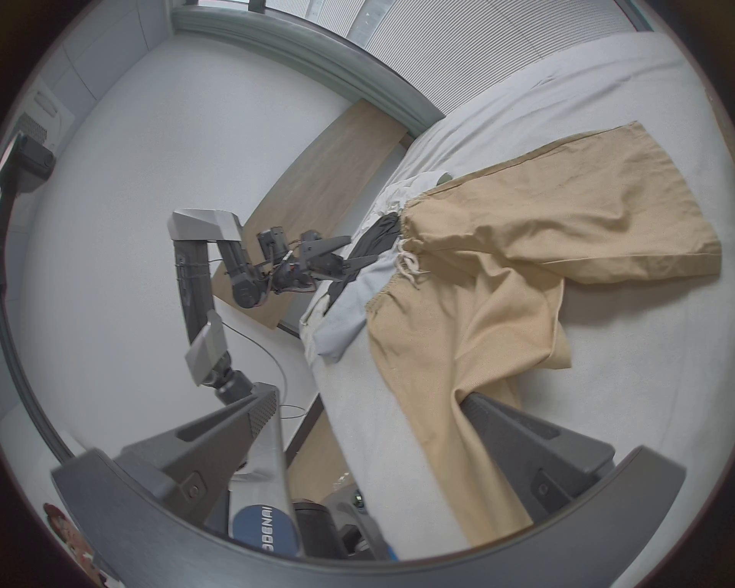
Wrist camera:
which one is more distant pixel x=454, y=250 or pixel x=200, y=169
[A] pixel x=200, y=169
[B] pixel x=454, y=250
A
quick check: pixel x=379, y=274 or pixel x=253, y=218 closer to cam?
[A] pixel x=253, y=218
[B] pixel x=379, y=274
B
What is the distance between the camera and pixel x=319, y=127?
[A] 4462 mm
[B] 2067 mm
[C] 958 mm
C
